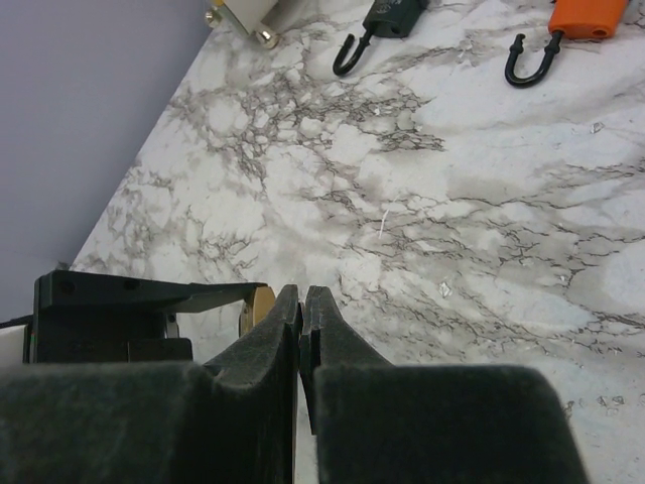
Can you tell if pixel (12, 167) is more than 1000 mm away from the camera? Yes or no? No.
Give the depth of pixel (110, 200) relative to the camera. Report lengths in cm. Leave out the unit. 72.5
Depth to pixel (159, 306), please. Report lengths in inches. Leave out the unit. 9.7
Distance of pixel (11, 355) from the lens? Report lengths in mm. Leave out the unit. 215
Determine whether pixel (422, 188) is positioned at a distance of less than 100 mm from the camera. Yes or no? No.
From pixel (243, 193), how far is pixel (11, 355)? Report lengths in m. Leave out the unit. 0.284
